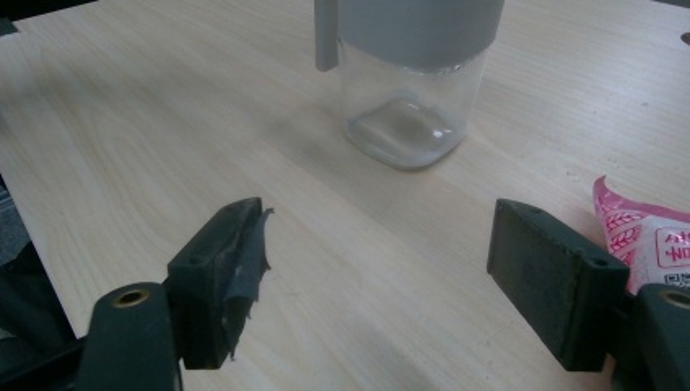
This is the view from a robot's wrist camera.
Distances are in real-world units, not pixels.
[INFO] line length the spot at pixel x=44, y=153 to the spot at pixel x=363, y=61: 0.224 meters.
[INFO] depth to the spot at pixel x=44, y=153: 0.238 meters.
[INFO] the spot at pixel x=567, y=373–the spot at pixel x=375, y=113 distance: 0.155 meters.
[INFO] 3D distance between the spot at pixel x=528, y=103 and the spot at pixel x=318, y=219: 0.188 meters.
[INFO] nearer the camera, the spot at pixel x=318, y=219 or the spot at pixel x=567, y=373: The spot at pixel x=567, y=373.
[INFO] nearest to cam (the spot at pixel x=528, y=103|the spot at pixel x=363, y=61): The spot at pixel x=363, y=61.
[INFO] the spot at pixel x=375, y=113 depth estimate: 0.210 meters.
